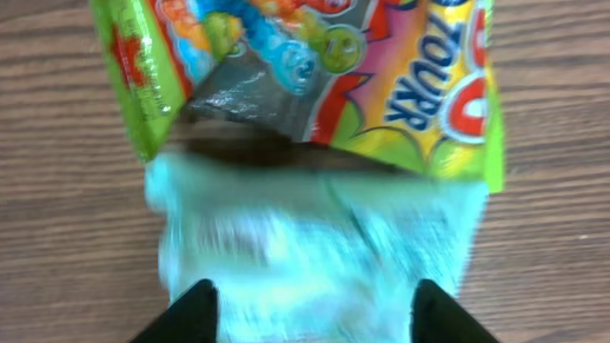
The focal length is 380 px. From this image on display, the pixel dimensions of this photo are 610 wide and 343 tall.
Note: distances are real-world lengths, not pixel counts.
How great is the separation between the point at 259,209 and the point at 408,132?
54 mm

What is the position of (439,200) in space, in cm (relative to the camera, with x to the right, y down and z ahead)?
(4.5, 1.0, 12.7)

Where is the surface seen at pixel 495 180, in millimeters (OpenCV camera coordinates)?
(68, 3, 136)

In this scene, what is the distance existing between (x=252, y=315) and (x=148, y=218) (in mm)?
66

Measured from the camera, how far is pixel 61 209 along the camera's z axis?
166mm

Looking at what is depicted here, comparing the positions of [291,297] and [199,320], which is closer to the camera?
[199,320]

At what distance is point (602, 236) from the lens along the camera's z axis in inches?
6.45

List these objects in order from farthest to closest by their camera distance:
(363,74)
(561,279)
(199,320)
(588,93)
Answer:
(561,279) → (588,93) → (363,74) → (199,320)

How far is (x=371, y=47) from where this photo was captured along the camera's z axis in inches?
4.48

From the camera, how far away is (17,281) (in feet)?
0.574

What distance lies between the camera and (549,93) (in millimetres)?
150

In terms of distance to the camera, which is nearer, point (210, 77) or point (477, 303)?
point (210, 77)

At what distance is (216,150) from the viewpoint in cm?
15.8

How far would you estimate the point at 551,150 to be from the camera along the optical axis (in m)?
0.155

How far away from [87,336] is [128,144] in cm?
9.7

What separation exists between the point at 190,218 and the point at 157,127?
3.2cm

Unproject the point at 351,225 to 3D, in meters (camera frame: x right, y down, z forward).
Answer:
(0.015, 0.018, 0.126)

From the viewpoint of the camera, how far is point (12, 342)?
18.3 centimetres

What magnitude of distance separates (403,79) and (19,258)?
181 mm

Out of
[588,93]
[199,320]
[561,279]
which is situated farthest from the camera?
[561,279]

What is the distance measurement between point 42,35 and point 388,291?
0.530 feet

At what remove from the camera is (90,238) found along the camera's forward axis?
169mm

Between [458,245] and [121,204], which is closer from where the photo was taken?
[458,245]
